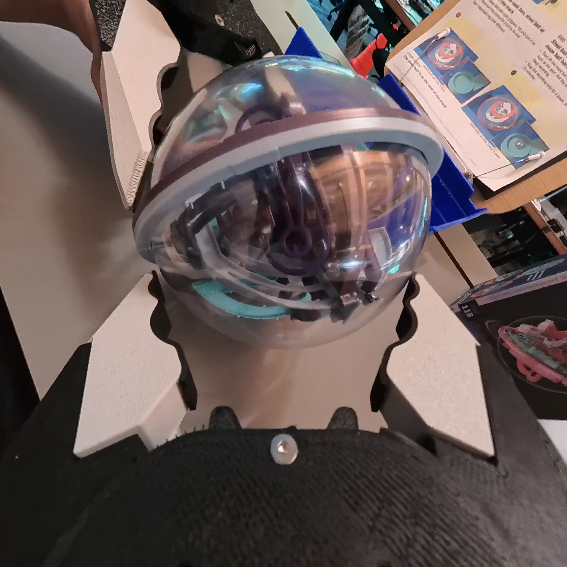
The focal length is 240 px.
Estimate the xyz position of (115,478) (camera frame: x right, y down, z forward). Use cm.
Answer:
(-3.4, 4.0, 4.9)

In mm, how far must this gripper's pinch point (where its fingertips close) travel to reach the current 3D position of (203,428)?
126

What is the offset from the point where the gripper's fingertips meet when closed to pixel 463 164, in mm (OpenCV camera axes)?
(277, -169, 213)

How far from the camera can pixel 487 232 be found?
7.468 ft

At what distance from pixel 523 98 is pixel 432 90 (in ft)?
0.396

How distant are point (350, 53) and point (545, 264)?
2877mm

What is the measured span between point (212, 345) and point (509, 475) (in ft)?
0.557

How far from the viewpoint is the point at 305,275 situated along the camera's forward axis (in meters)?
0.094

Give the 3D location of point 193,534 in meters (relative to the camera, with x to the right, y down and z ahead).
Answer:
(-0.015, 0.041, 0.039)

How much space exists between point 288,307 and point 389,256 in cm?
4.8

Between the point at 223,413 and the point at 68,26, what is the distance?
27.0 centimetres

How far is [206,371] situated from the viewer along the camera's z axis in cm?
17.6

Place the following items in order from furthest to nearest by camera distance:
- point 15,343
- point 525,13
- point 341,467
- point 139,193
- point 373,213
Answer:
point 525,13, point 15,343, point 139,193, point 373,213, point 341,467

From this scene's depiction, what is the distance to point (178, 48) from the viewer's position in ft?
0.406

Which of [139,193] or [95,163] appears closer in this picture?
[139,193]

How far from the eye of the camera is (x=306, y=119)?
7.2 centimetres

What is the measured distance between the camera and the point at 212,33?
0.464 feet

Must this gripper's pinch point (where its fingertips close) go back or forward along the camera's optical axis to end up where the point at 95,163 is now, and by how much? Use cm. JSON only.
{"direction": "forward", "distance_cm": 4.4}

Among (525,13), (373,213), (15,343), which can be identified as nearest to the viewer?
(373,213)

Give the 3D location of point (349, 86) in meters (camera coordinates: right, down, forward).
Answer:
(0.026, -0.076, 0.092)

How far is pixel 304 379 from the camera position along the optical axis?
213mm

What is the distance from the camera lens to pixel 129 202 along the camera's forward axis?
109 mm

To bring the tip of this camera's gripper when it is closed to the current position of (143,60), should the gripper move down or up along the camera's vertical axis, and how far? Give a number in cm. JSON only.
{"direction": "up", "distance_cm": 9.0}

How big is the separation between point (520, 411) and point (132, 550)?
0.289 feet

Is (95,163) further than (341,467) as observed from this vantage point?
Yes

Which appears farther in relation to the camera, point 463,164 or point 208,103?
point 463,164

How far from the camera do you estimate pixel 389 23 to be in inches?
58.02
